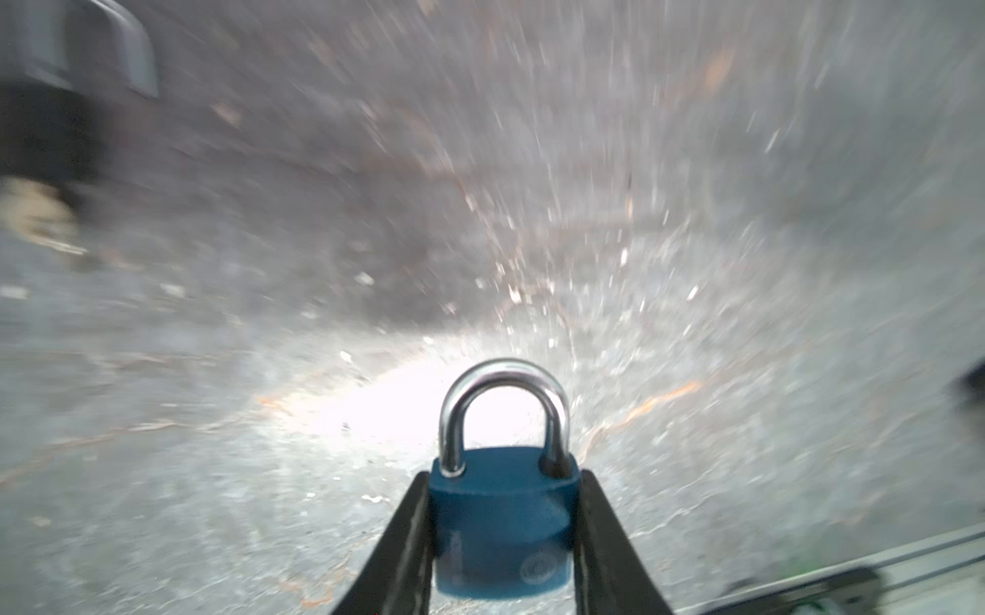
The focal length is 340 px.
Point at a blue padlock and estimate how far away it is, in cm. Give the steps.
Pixel: (504, 492)
Edge pixels: (430, 479), (579, 479)
Apparent span = 579 − 430 = 149 px
Actual span ≈ 3.6 cm
Depth = focal length × actual span ÷ apparent span = 340 × 3.6 ÷ 149 = 8.2 cm
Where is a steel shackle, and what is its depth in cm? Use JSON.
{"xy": [500, 372], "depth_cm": 7.8}
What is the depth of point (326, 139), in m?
0.141
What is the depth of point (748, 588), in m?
0.268
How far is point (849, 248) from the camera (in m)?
0.234
